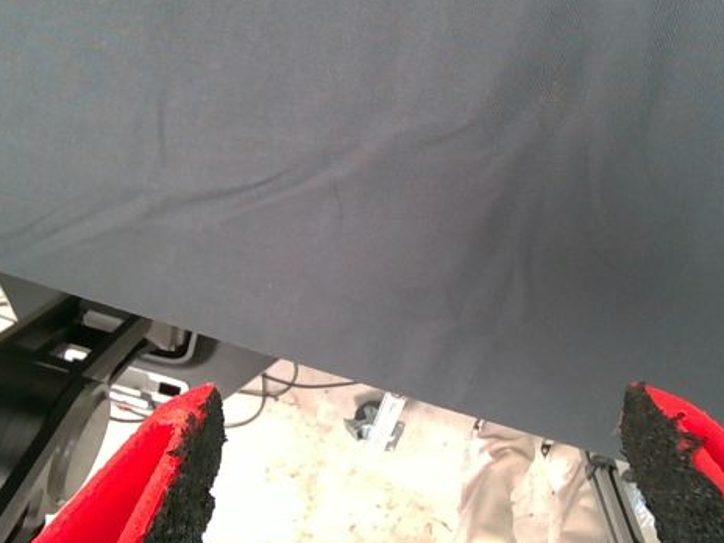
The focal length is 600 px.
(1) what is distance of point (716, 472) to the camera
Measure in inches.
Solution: 2.9 inches.
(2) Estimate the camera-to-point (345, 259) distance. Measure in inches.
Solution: 10.5 inches.
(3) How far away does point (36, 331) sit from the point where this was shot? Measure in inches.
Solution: 28.5 inches.
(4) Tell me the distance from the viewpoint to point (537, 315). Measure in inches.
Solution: 10.8 inches.
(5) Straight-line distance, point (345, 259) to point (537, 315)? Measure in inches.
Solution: 3.6 inches.
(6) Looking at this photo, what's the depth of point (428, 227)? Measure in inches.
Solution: 10.1 inches.
